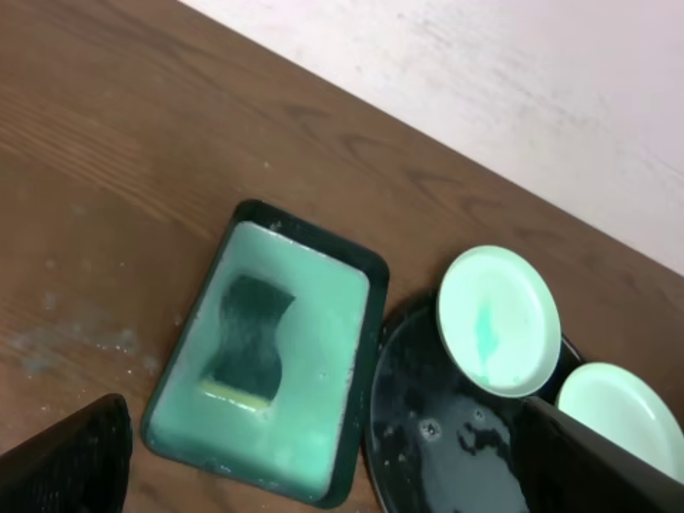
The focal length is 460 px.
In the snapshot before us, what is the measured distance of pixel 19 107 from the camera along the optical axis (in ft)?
1.564

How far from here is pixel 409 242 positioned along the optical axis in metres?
0.620

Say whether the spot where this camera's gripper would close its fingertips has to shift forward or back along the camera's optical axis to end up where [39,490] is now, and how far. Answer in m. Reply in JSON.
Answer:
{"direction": "back", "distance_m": 0.031}

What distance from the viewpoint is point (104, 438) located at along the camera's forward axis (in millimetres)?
83

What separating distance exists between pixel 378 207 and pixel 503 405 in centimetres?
29.0

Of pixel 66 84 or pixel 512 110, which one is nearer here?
pixel 66 84

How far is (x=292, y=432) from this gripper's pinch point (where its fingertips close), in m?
0.366

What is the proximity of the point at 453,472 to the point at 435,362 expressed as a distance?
0.382 feet

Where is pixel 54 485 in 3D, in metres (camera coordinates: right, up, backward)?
(-0.044, -0.035, -0.068)

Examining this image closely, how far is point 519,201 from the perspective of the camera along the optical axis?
76.4cm

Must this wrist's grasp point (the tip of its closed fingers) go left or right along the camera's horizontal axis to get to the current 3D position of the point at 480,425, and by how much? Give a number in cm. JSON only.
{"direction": "right", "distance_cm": 16.1}

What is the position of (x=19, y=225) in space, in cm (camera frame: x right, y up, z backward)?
(-30.5, 2.9, -42.0)

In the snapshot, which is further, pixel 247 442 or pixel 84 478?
pixel 247 442

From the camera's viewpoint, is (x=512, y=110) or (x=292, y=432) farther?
(x=512, y=110)

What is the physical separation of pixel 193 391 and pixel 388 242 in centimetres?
30.6

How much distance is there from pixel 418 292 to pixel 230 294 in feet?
0.784

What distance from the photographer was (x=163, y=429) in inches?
15.33

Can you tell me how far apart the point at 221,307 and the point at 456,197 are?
40.6 cm

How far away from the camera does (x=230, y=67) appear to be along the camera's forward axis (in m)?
0.635

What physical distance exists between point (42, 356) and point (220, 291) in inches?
6.52

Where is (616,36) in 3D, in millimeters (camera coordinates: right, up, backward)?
(334, 269, -574)

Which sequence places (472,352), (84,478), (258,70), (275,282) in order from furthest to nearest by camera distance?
(258,70)
(472,352)
(275,282)
(84,478)

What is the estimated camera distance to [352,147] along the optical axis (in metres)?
0.663

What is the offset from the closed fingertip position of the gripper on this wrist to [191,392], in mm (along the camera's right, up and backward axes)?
(-131, -89, -317)

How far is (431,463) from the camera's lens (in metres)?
0.479

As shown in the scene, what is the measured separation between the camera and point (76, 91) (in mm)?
515

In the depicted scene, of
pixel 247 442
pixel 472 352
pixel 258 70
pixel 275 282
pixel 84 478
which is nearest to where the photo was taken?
pixel 84 478
